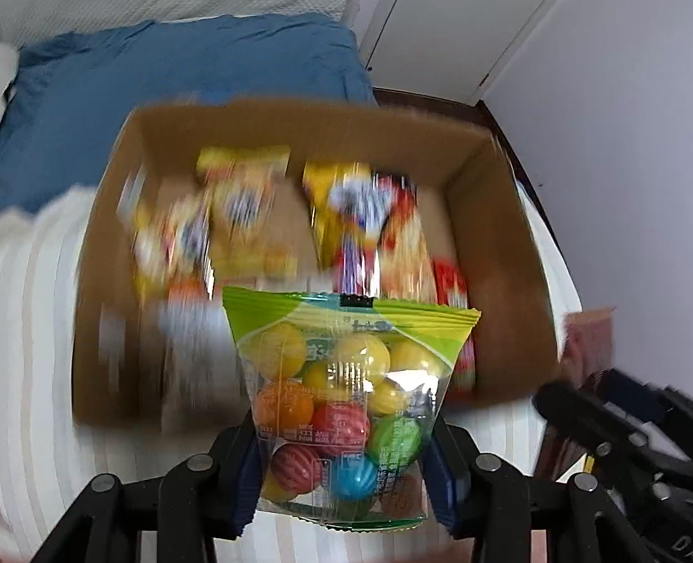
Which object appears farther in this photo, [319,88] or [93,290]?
[319,88]

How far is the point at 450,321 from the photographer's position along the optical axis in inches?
3.55

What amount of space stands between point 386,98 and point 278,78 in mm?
979

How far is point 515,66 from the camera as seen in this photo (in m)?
1.490

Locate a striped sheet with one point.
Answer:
(5, 318)

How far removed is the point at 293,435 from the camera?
8.4cm

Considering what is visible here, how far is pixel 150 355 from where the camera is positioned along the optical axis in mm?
241

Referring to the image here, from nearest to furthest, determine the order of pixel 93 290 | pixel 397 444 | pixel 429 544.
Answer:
pixel 397 444 < pixel 93 290 < pixel 429 544

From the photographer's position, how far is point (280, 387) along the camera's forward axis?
0.086 m

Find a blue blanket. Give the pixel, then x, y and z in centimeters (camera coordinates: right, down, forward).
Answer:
(170, 62), at (-51.2, -66.6, 76.4)

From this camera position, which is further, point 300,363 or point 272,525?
point 272,525

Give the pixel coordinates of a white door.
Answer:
[477,2]

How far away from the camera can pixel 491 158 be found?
28.1cm

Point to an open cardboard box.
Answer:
(282,124)

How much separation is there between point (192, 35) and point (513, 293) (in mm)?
1180

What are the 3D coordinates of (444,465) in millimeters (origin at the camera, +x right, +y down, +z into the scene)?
(25, 46, 75)

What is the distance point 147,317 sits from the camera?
25.0cm

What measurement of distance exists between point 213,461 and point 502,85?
2195 millimetres

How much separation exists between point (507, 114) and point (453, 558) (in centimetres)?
206.4

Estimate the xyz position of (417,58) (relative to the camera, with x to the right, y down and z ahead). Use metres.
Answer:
(0.363, -1.158, 1.462)

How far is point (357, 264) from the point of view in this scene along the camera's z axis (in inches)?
11.06

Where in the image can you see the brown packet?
[587,340]
